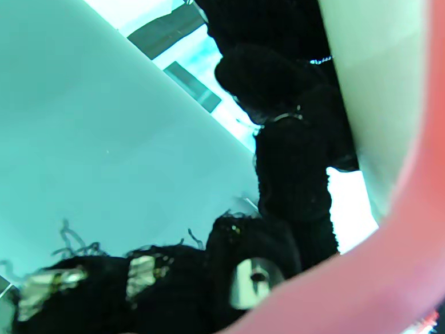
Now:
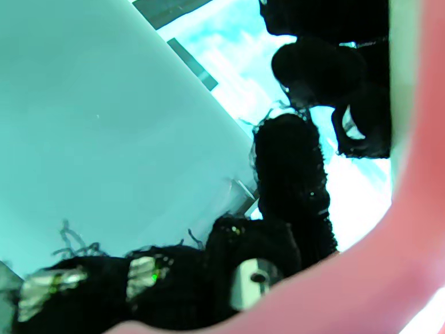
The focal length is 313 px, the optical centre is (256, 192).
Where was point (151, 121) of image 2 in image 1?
[154, 147]
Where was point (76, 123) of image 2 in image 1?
[85, 157]
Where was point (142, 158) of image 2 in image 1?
[149, 183]
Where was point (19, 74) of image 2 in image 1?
[29, 118]
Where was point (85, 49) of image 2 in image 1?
[87, 87]
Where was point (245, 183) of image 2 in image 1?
[252, 199]
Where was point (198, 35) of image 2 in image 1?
[198, 56]
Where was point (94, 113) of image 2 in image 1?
[101, 146]
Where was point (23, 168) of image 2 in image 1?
[40, 205]
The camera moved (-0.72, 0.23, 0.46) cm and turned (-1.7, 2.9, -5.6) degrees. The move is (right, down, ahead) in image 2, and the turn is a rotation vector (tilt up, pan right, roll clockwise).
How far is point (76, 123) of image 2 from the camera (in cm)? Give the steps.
Match in image 1: (85, 157)
Lens distortion: small
Corrected for the turn = (85, 157) rotated by (1.7, -2.9, 5.6) degrees = (68, 128)
Parallax in x = 68 - 76 = -8 px, too small to triangulate
Depth by eye ≈ 17.4 cm
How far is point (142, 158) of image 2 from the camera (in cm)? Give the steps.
Match in image 1: (149, 183)
Lens distortion: small
Corrected for the turn = (149, 183) rotated by (1.7, -2.9, 5.6) degrees = (133, 162)
Parallax in x = 133 - 142 = -9 px, too small to triangulate
Depth by eye ≈ 19.1 cm
